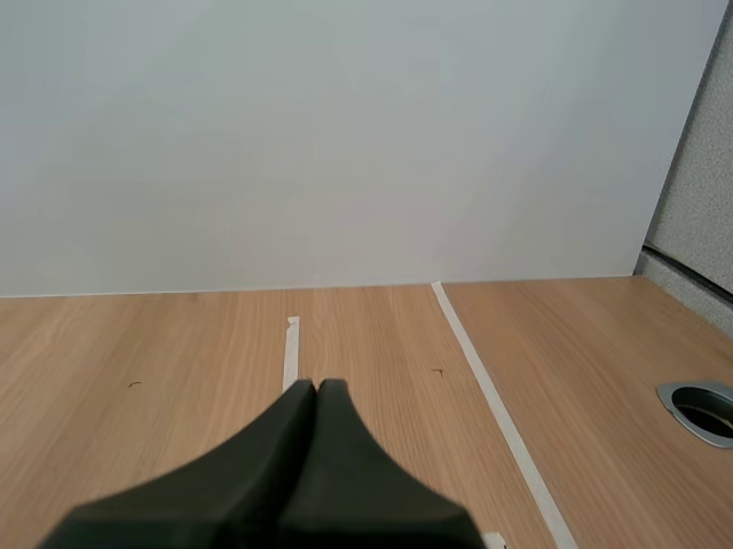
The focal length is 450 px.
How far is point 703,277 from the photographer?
19.03 inches

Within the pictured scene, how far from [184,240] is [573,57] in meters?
0.425

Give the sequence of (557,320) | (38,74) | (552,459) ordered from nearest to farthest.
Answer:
1. (552,459)
2. (38,74)
3. (557,320)

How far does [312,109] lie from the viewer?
1.353 ft

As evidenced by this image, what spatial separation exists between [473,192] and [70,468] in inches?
16.52

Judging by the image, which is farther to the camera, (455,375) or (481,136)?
(481,136)

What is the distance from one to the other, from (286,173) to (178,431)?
0.831ft

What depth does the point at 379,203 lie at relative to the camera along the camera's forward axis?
0.467m

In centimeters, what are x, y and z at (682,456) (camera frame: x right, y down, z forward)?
(22.4, 12.9, 31.6)

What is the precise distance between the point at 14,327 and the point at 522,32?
0.554 metres

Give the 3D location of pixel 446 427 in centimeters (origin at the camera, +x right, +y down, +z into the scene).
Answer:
(5.6, 11.3, 33.4)

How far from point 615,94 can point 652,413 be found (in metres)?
0.307

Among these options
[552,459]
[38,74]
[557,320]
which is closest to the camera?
[552,459]

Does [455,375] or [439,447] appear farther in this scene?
[455,375]

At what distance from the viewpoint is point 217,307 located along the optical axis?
46.7 cm

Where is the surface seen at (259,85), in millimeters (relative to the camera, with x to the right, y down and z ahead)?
(-101, -174, 396)

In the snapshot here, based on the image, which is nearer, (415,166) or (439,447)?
(439,447)

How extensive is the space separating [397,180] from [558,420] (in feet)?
0.880

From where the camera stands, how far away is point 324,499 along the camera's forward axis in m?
0.058

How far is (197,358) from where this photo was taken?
39.3 cm

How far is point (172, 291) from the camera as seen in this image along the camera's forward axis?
1.603ft

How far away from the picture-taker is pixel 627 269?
21.61 inches

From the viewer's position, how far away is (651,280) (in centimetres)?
54.5
